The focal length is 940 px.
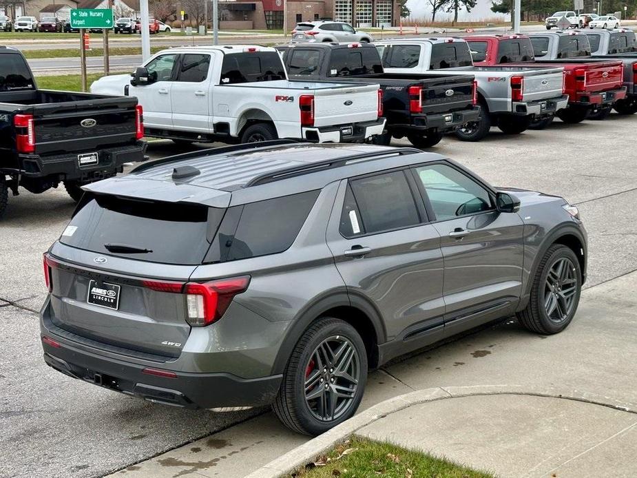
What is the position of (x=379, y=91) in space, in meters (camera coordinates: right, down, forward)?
(1.04, -2.50, 16.05)

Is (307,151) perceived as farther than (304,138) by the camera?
No

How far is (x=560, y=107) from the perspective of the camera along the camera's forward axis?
20516 millimetres

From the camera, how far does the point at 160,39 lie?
6153cm

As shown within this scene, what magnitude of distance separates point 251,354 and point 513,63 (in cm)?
1881

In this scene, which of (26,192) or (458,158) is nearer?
(26,192)

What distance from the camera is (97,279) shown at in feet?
17.4

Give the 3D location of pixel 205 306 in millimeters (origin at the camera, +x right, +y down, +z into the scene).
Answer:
(-592, 356, 4953)

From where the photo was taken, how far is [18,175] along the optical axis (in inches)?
456

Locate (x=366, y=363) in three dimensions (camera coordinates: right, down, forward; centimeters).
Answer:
(29, 76, 577)

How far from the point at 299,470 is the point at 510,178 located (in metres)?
11.2

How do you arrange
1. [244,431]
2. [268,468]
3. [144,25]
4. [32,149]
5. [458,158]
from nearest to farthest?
[268,468] < [244,431] < [32,149] < [458,158] < [144,25]

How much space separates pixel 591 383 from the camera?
6.27m

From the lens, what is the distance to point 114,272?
5207mm

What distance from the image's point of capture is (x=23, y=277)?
9.44m

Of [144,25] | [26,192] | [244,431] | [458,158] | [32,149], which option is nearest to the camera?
[244,431]

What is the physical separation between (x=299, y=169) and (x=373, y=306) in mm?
954

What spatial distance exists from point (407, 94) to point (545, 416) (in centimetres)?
1227

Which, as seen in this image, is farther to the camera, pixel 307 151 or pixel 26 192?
pixel 26 192

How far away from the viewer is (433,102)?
57.3 ft

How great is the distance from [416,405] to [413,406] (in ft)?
0.08

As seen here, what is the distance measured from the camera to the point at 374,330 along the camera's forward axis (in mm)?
5828

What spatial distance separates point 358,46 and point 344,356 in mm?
14677
